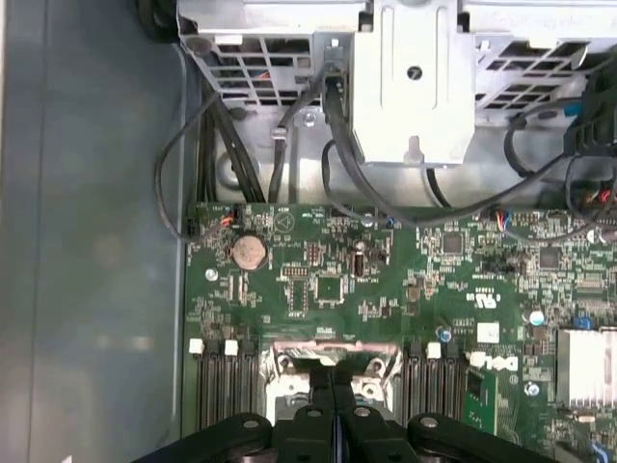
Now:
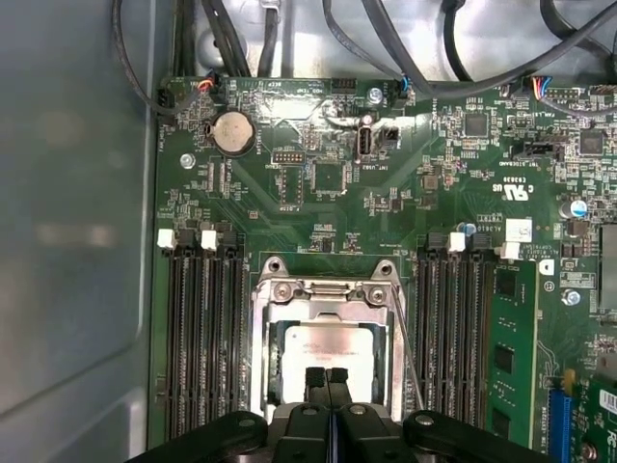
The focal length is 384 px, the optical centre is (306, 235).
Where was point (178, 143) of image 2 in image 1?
[203, 259]
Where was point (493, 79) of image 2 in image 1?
[465, 209]
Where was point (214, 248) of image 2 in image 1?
[235, 354]
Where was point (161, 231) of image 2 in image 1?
[192, 340]
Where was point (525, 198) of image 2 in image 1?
[494, 305]
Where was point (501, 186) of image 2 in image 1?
[473, 296]
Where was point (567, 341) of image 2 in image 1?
[529, 425]
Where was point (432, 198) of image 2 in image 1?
[415, 306]
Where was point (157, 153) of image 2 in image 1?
[186, 267]
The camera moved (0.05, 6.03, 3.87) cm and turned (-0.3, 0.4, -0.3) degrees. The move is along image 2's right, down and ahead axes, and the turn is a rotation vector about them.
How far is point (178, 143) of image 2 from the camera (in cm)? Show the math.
Match in image 1: (203, 259)
Lens distortion: small
Without the rotation = (203, 259) rotated by (0.3, -0.4, 0.3) degrees = (200, 256)
Parallax in y = 256 − 143 = 113 px
Pixels from centre = 256 − 235 = 21 px
Depth = (focal length × move down − pixels from centre × move ahead) ÷ parallax = (384 × 6.03 − 21 × 3.87) ÷ 113 = (2315.52 − 81.27) ÷ 113 = 2234.25 ÷ 113 = 19.8 cm
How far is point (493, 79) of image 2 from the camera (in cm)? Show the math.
Match in image 1: (465, 209)
Lens distortion: small
Without the rotation = (465, 209) rotated by (0.3, -0.4, 0.3) degrees = (462, 208)
Parallax in y = 208 − 79 = 129 px
Pixels from centre = 208 − 235 = -27 px
Depth = (focal length × move down − pixels from centre × move ahead) ÷ parallax = (384 × 6.03 − (-27) × 3.87) ÷ 129 = (2315.52 − (-104.49)) ÷ 129 = 2420.01 ÷ 129 = 18.8 cm
